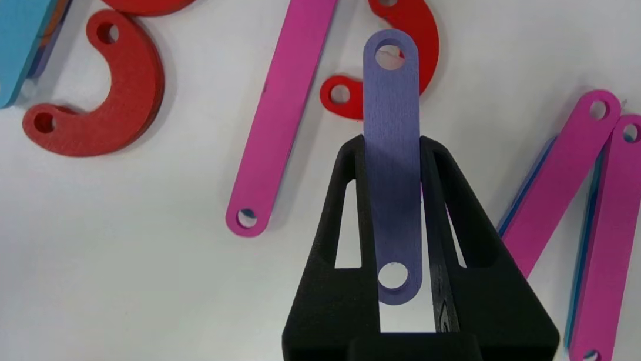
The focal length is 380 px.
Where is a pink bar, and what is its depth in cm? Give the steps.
Location: (313, 1)
Edge pixels: (262, 91), (305, 104)
Apparent size = √((305 - 262)² + (104 - 91)²) = 45 px
Physical size ≈ 2.0 cm
Distance from the camera = focal length × physical size / apparent size = 380 × 2.0 / 45 = 16.9 cm
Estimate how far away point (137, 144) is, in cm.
18.1
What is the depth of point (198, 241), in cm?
18.6
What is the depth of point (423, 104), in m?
0.186
